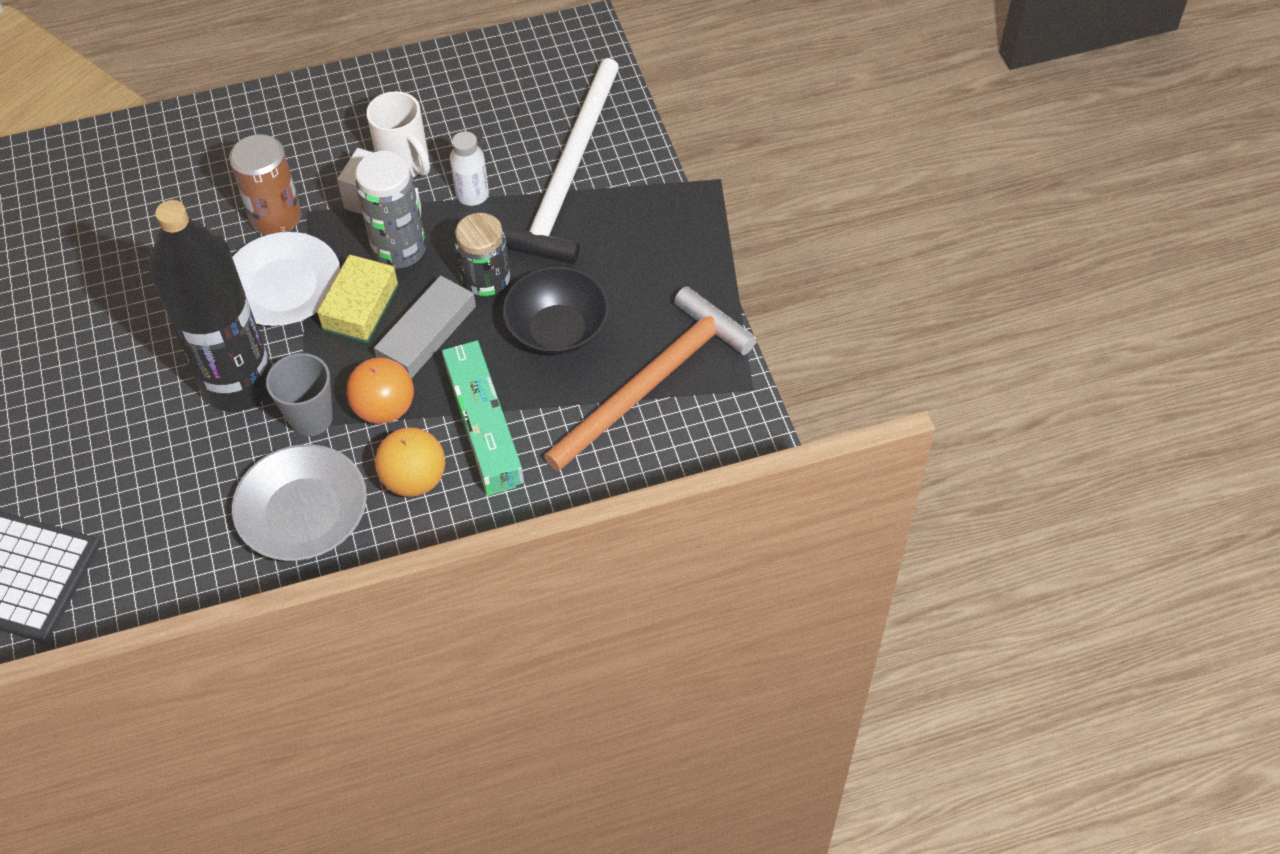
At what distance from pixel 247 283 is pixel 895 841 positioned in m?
1.30

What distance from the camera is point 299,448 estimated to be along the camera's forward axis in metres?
1.87

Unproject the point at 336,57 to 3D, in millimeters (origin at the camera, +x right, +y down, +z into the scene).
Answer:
(-642, -782, 3447)

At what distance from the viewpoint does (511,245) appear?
2033 millimetres

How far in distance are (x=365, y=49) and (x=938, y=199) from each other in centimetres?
124.8

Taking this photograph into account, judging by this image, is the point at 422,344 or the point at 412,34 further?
the point at 412,34

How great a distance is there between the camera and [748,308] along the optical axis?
10.077ft

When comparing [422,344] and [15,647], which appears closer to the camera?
[15,647]

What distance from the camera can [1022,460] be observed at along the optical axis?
288.1cm

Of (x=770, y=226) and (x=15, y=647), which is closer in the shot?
(x=15, y=647)

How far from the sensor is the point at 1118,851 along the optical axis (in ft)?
8.20

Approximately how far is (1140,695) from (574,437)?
124.7 centimetres

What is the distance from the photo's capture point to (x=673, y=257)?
2039mm

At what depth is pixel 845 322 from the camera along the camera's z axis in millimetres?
3050

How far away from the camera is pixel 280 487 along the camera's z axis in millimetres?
1862

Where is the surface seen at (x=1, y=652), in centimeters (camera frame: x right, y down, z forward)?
(-69.0, 24.4, 175.9)

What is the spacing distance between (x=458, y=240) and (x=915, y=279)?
1382 mm
